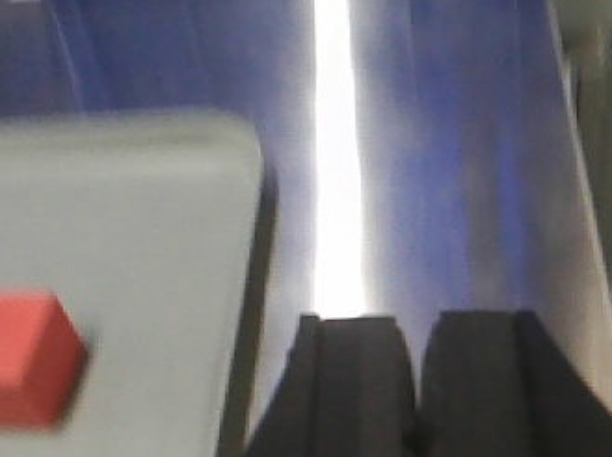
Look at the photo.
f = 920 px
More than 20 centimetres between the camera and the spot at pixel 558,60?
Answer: yes
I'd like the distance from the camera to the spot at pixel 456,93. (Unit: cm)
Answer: Seen from the camera, the spot at pixel 456,93 lies at a depth of 42.8 centimetres.
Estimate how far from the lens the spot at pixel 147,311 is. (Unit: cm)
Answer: The camera is separated from the spot at pixel 147,311 by 38.0 centimetres.
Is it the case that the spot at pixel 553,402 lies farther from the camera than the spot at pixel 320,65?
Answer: no
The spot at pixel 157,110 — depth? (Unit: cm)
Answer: In this image, the depth of the spot at pixel 157,110 is roughly 46.1 centimetres.
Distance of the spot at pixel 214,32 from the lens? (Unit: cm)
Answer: The estimated depth of the spot at pixel 214,32 from the camera is 49.8 centimetres.
